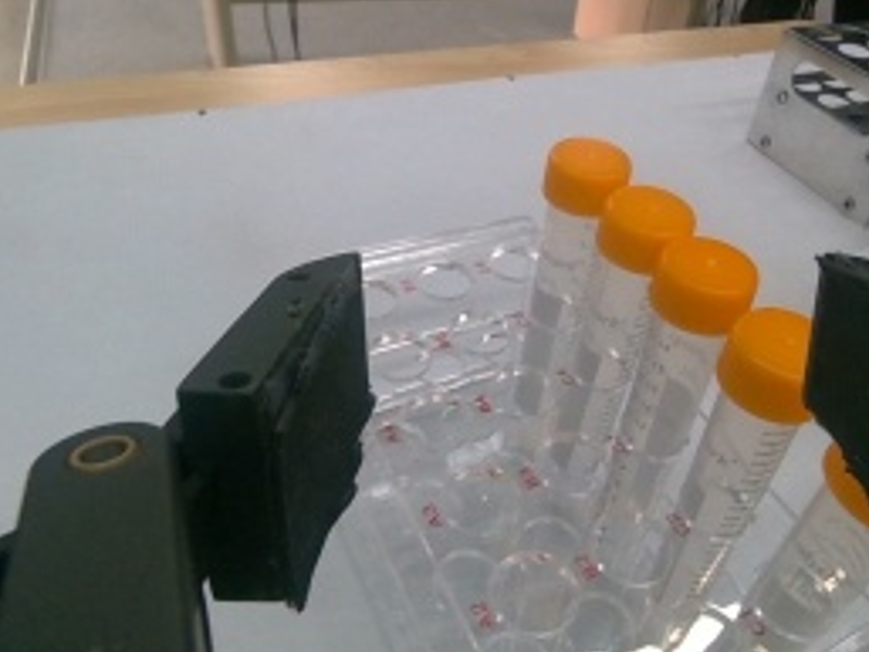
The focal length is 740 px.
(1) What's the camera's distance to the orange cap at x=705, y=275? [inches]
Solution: 5.8 in or so.
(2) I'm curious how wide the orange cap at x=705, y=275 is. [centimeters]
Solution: About 1.9 cm.
